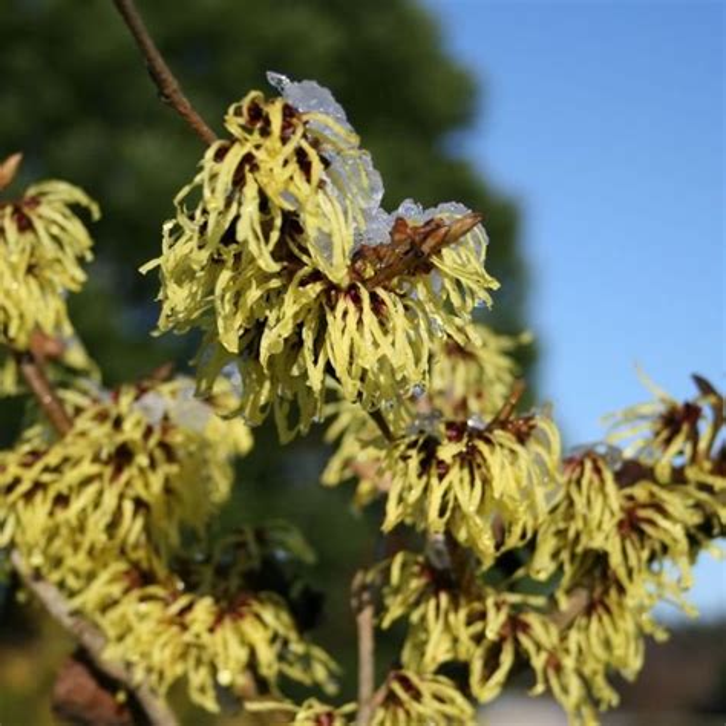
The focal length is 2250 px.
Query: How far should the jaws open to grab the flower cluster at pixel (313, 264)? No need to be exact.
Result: Approximately 4 cm.
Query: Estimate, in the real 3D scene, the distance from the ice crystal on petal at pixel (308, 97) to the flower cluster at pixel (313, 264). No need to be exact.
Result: Approximately 2 cm.
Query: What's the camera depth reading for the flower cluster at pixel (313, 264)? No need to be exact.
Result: Approximately 27 cm.
